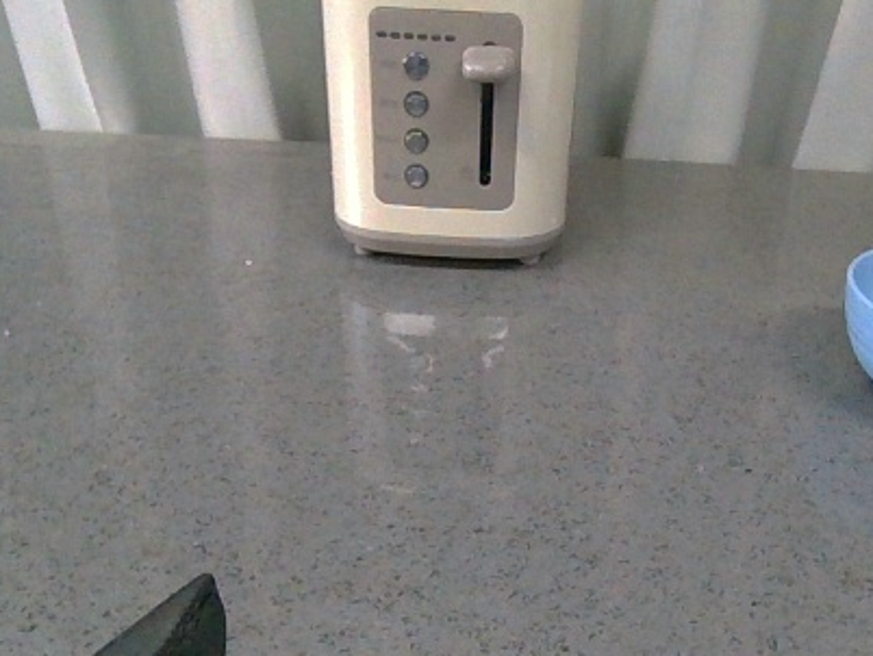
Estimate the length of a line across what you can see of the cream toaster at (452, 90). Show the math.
Physical size: about 14.0 cm
Edges: (328, 86), (572, 94)
Size in pixels = sqrt((572 - 328)^2 + (94 - 86)^2) = 244 px
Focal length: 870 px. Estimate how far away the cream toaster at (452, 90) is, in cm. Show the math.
Depth = focal length * physical size / size in pixels = 870 * 14.0 / 244 = 49.9 cm
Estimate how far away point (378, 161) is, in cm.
50.9
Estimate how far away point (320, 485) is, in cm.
35.9
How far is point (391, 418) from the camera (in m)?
0.40
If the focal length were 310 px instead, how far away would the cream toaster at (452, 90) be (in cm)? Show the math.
Depth = focal length * physical size / size in pixels = 310 * 14.0 / 244 = 17.8 cm
